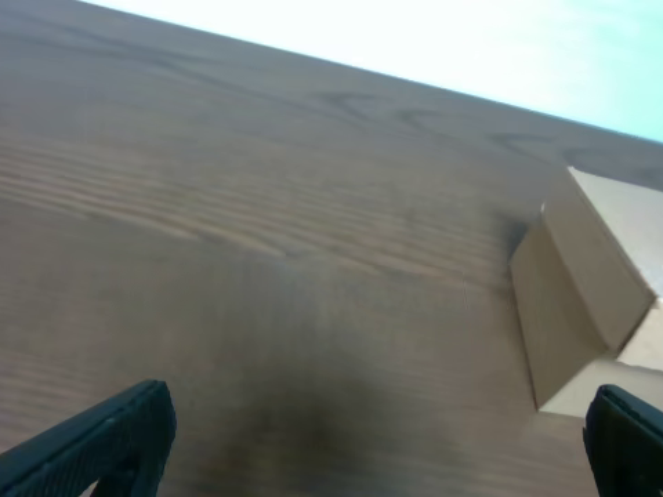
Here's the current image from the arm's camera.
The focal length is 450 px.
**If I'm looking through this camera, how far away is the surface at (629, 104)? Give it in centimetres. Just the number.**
56.5

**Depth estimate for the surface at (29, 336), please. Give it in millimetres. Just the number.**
262

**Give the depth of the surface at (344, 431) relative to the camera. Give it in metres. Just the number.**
0.248

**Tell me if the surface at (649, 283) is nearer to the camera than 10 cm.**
No.

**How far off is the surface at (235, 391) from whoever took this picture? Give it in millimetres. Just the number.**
256

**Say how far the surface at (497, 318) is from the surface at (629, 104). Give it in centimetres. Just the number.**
44.6

